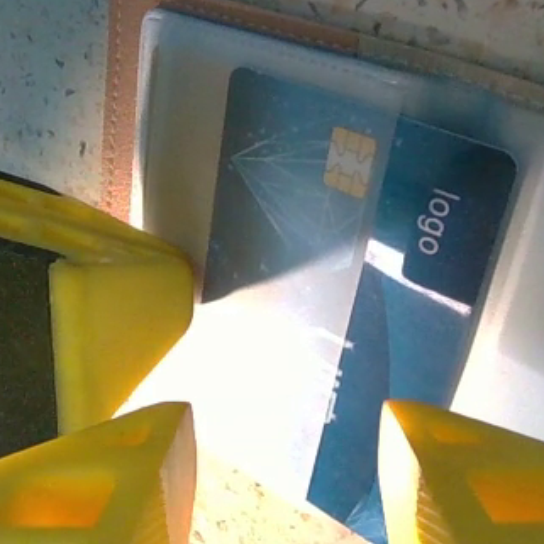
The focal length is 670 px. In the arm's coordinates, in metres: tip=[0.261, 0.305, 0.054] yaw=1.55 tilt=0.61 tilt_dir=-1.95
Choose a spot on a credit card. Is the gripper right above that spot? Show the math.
Credit card: at (444, 234)
Spot straight below the gripper: (387, 339)
Offset right in the image: about 0.010 m
Offset up in the image: about 0.021 m
Image right, in the arm's axes = (cos(yaw), sin(yaw)) = (cos(1.55), sin(1.55)) = (0.021, 1.000)
Image up, in the arm's axes = (-sin(yaw), cos(yaw)) = (-1.000, 0.021)
Move = offset right * image right + offset up * image up = 0.010 * (0.021, 1.000) + 0.021 * (-1.000, 0.021) = (-0.021, 0.010) m
Target = tip + move = (0.261, 0.305) + (-0.021, 0.010) = (0.240, 0.315) m
Distance to move = sqrt((-0.021)^2 + 0.010^2) = 0.023 m
Lined up (within 0.02 m)? 0.023 >= 0.02, so no
